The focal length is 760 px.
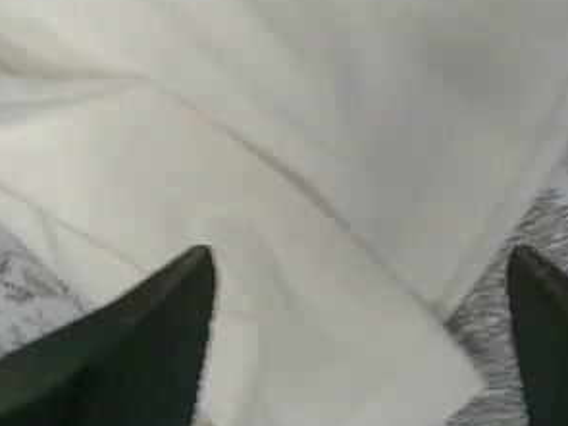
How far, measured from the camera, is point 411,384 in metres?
0.274

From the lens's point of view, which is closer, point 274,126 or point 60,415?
point 60,415

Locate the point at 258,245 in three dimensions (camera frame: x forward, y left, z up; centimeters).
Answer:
(27.1, 0.8, -1.1)

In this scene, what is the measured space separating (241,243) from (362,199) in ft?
0.172

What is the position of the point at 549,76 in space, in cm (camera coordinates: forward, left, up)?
(19.9, -7.3, 3.7)

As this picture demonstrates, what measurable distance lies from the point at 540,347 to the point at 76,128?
0.627 ft

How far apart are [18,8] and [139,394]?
0.616 ft

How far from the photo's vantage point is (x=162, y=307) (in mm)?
126

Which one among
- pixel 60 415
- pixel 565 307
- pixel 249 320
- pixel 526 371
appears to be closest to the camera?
pixel 60 415

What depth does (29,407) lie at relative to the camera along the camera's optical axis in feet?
0.263

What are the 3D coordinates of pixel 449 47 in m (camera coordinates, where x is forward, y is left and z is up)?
(0.207, -0.047, 0.046)

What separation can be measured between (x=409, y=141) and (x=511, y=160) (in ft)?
0.102

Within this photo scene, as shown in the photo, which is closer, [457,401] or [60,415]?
[60,415]

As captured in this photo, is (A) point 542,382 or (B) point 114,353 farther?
(A) point 542,382

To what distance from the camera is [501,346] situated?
250 millimetres

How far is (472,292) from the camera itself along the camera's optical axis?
24.4 cm

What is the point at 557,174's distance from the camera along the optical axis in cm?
21.2

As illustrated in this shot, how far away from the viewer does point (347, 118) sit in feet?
0.758

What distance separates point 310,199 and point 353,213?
0.015 m

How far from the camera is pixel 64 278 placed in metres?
0.321

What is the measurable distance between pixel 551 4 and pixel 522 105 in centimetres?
3.0

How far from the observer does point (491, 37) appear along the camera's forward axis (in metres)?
0.200

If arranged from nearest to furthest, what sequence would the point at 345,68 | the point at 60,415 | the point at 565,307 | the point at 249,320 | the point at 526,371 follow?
1. the point at 60,415
2. the point at 565,307
3. the point at 526,371
4. the point at 345,68
5. the point at 249,320
